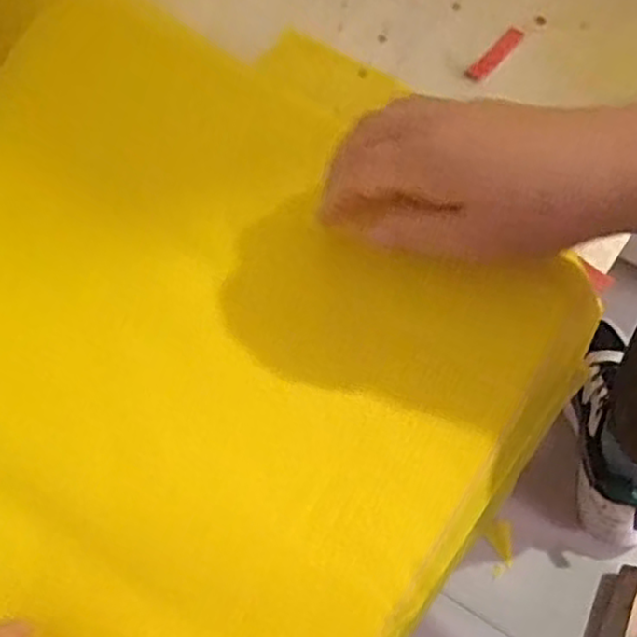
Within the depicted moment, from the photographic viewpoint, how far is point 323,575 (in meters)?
0.298

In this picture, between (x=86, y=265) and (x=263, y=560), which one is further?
(x=86, y=265)

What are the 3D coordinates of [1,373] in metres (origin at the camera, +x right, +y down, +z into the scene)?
(-0.154, 0.031, 0.357)

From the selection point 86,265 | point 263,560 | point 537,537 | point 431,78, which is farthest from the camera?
point 537,537

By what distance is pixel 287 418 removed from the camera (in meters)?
0.334

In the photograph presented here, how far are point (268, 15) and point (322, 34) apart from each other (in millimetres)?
39

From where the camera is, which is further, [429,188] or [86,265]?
[86,265]

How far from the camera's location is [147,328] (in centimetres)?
36.8

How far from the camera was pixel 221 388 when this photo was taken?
13.62 inches

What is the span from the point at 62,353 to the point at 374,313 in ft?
0.509

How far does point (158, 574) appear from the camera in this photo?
0.993 feet

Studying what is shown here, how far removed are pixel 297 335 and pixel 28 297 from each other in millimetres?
140

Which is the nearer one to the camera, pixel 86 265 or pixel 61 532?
pixel 61 532

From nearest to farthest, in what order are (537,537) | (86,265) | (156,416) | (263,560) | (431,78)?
(263,560)
(156,416)
(86,265)
(431,78)
(537,537)

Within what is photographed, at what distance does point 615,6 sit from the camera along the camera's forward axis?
0.494 m

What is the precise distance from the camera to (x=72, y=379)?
35.5cm

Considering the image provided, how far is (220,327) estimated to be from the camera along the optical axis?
36.6cm

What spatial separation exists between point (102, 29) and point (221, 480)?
279 millimetres

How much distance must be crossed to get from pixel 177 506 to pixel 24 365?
109mm

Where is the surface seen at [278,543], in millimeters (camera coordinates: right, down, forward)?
(-18, 101, 304)

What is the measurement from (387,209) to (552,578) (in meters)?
0.548

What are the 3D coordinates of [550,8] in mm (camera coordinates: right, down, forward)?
(143, -178, 489)

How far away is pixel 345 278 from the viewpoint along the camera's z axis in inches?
14.35
